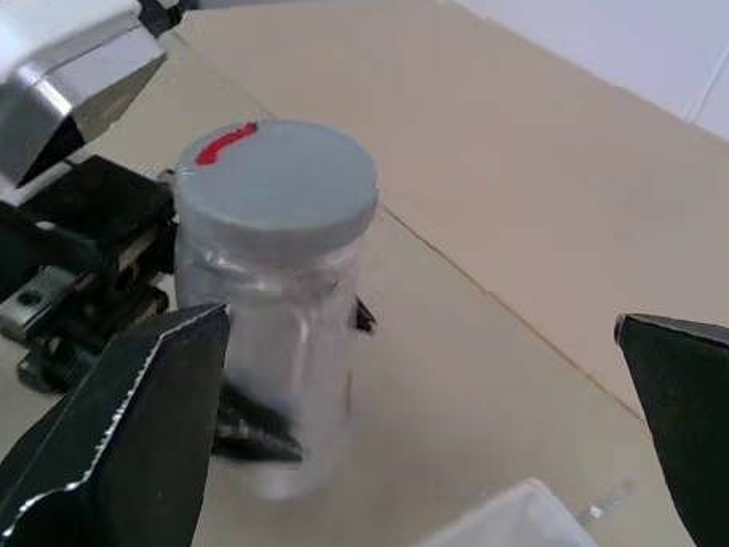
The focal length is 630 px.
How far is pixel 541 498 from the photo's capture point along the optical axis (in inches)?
9.97

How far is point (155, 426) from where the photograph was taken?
0.231ft

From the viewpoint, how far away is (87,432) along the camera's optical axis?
0.206ft

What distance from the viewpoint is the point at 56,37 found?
0.451 ft

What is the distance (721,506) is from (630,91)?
0.730 m

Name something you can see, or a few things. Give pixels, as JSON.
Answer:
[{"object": "lid", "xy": [275, 184]}]

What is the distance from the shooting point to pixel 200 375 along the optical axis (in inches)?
3.40

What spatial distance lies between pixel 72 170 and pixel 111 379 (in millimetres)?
160

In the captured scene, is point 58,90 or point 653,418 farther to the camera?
point 58,90

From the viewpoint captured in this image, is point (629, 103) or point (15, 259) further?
point (629, 103)

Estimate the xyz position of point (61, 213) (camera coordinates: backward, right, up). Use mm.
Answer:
(-191, -91, 18)

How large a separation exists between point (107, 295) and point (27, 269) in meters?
0.024

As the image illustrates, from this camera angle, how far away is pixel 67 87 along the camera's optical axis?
13.8cm

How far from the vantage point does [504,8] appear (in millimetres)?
790

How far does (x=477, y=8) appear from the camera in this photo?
817 mm

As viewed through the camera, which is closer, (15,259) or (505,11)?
(15,259)

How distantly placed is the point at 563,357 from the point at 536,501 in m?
0.126

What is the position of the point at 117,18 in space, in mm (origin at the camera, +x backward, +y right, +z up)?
(-150, -59, 61)
